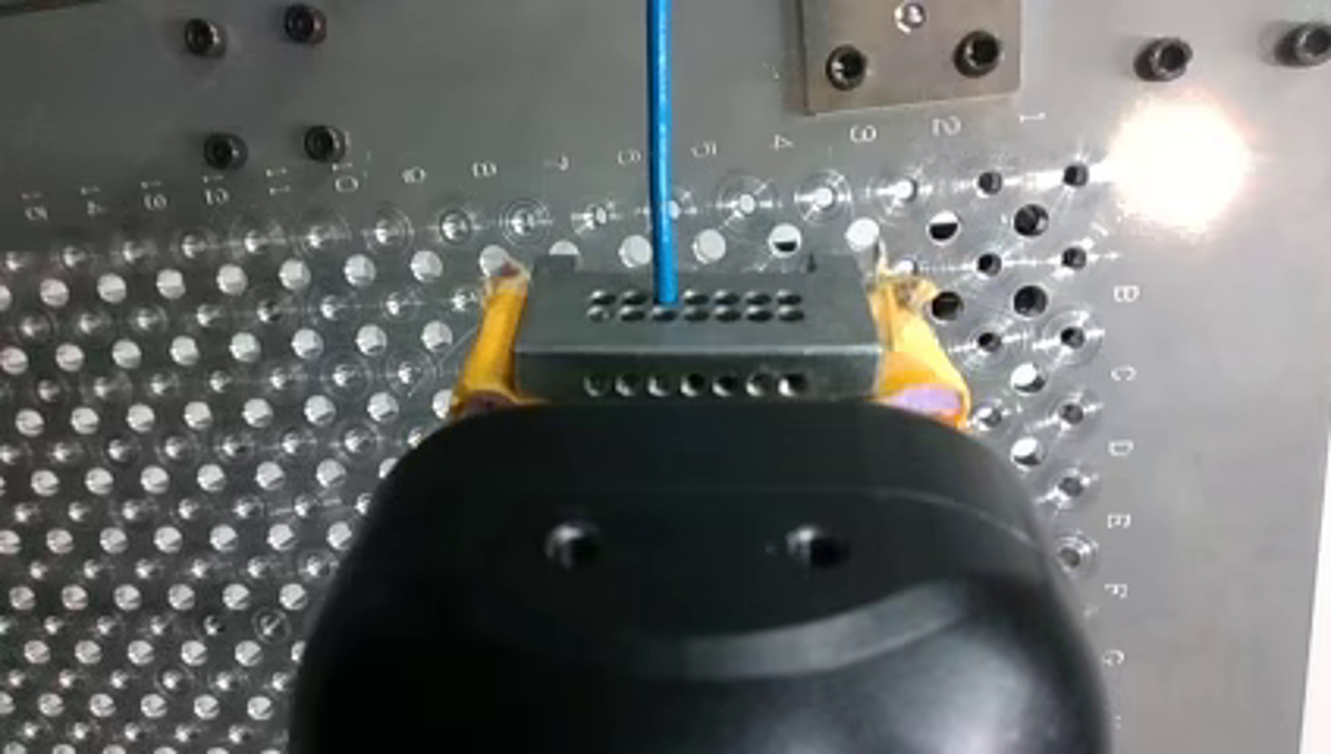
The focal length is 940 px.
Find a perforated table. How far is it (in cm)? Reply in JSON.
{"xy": [193, 472], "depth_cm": 29.5}
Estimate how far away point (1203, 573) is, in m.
0.251
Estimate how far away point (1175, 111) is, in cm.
22.4
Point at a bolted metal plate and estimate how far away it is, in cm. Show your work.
Position in the image: (915, 51)
Edge pixels: (802, 58), (1018, 58)
Span in the image = 1018 − 802 = 216 px
True span ≈ 5.1 cm
Depth = focal length × true span / span in the image = 940 × 5.1 / 216 = 22.2 cm
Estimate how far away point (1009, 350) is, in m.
0.244
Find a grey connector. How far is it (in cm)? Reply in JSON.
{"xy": [786, 359], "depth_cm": 11.7}
